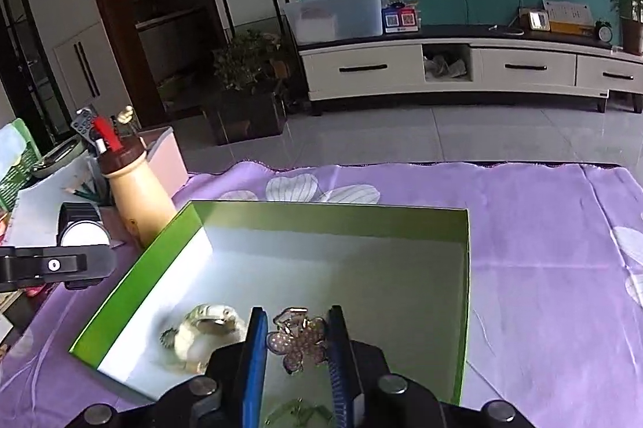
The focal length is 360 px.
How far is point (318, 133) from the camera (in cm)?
170.6
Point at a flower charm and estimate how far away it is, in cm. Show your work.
Pixel: (302, 335)
Endpoints: (296, 308), (296, 372)
Apparent size = 372 - 308 = 64 px
Physical size: about 2.4 cm
Depth = focal length * physical size / apparent size = 360 * 2.4 / 64 = 13.5 cm
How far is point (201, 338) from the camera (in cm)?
30.4
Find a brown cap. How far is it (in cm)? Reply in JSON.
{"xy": [112, 160], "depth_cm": 36.5}
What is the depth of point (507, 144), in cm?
129.3
